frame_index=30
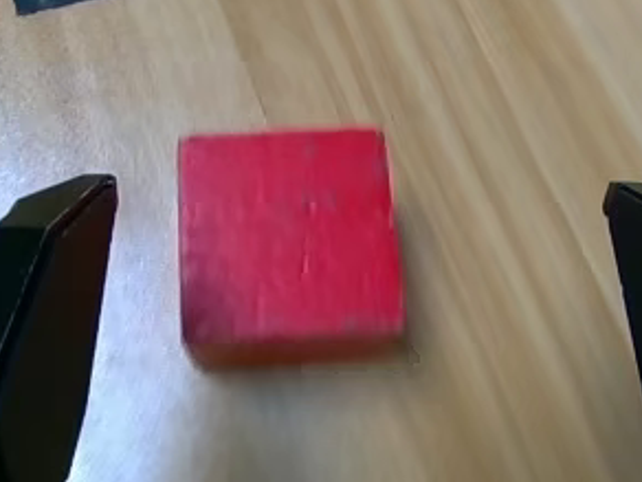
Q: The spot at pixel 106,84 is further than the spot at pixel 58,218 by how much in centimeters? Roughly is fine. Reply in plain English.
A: Relative to the spot at pixel 58,218, the spot at pixel 106,84 is further back by 10 cm.
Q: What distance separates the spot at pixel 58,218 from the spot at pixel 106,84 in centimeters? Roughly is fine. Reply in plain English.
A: The distance of the spot at pixel 58,218 from the spot at pixel 106,84 is about 10 cm.
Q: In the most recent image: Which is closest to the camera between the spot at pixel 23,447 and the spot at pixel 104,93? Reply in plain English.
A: The spot at pixel 23,447 and the spot at pixel 104,93 differ in depth, and the closer of them is the spot at pixel 23,447.
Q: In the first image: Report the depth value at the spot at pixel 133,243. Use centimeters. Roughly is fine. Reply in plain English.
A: Seen from the camera, the spot at pixel 133,243 lies at a depth of 19 cm.
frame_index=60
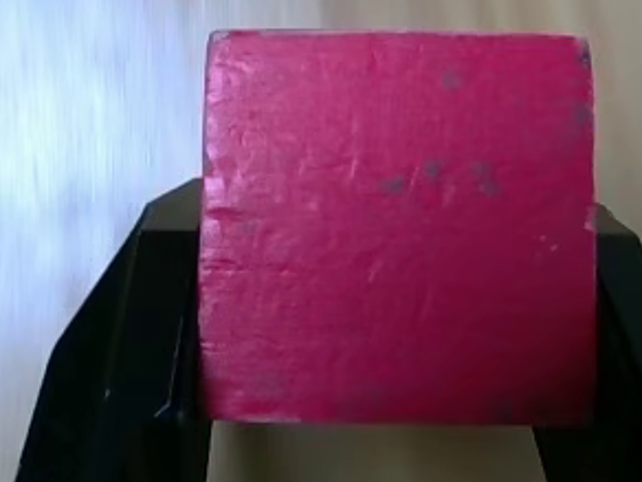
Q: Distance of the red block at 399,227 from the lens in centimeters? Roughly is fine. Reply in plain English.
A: The image puts the red block at 399,227 at a depth of 9 cm.
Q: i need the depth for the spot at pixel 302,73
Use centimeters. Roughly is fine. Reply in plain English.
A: In camera coordinates, the spot at pixel 302,73 has a depth of 9 cm.
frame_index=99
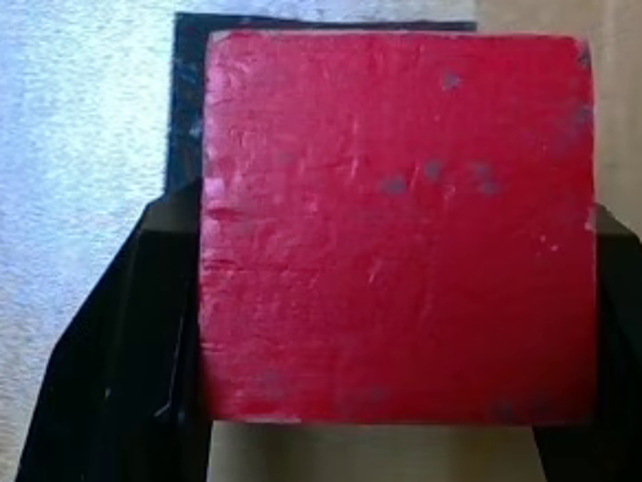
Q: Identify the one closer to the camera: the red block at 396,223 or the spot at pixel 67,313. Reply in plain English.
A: From the camera's viewpoint, the closer of the red block at 396,223 and the spot at pixel 67,313 is the red block at 396,223.
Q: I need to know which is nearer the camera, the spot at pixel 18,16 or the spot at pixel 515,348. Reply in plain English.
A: Weighing the spot at pixel 18,16 against the spot at pixel 515,348 for camera distance, the nearer is the spot at pixel 515,348.
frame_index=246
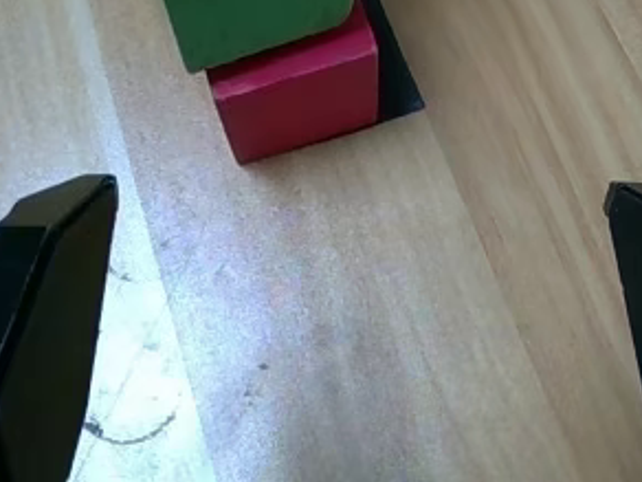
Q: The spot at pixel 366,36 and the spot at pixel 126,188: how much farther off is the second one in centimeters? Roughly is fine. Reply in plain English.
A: The extra depth of the spot at pixel 126,188 over the spot at pixel 366,36 is 3 cm.
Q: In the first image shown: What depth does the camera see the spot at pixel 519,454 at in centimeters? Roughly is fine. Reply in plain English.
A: The spot at pixel 519,454 is at a depth of 18 cm.
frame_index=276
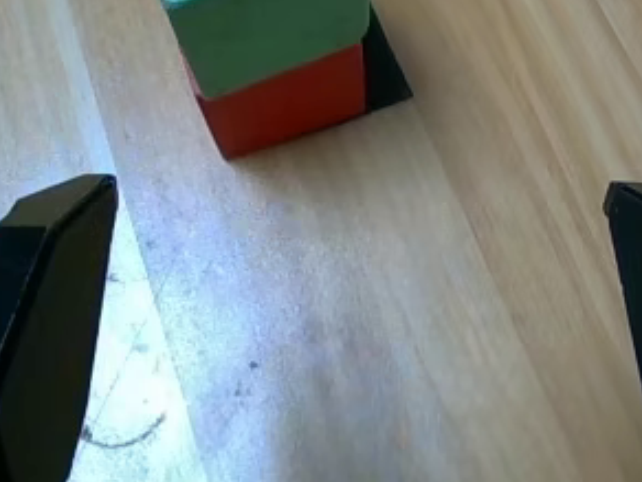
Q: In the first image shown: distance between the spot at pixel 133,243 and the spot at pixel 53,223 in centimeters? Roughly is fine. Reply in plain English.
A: The real-world distance between the spot at pixel 133,243 and the spot at pixel 53,223 is approximately 9 cm.
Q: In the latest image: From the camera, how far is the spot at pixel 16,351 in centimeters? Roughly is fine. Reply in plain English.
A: Seen from the camera, the spot at pixel 16,351 lies at a depth of 9 cm.
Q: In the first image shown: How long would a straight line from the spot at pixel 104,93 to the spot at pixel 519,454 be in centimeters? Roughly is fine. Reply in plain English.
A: The real-world distance between the spot at pixel 104,93 and the spot at pixel 519,454 is approximately 12 cm.
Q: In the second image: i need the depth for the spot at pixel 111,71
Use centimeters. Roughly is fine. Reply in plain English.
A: From the lens, the spot at pixel 111,71 is about 14 cm away.
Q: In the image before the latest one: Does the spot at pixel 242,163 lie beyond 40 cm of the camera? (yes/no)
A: No
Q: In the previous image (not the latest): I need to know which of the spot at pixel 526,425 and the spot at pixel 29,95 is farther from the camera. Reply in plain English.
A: Out of the spot at pixel 526,425 and the spot at pixel 29,95, the one further from the camera is the spot at pixel 29,95.
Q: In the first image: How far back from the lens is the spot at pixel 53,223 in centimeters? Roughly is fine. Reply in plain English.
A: From where the picture was taken, the spot at pixel 53,223 is about 10 cm away.
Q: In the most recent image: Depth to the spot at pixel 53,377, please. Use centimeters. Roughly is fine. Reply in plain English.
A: The spot at pixel 53,377 lies at roughly 10 cm from the camera.
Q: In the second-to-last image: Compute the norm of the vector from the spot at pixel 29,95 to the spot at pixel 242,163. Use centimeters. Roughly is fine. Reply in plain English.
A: Taking depth into account, the spot at pixel 29,95 and the spot at pixel 242,163 are 7 cm apart.
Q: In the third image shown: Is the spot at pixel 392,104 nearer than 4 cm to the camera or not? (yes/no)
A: No
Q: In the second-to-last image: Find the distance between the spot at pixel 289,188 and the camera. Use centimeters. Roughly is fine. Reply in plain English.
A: Along the camera's viewing axis, the spot at pixel 289,188 is 23 cm out.
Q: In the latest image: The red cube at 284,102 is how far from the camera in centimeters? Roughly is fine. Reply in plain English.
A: The z-distance from the camera to the red cube at 284,102 is 21 cm.
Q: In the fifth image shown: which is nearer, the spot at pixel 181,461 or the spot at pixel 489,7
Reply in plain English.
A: For the spot at pixel 181,461 versus the spot at pixel 489,7, closer to the camera is the spot at pixel 181,461.
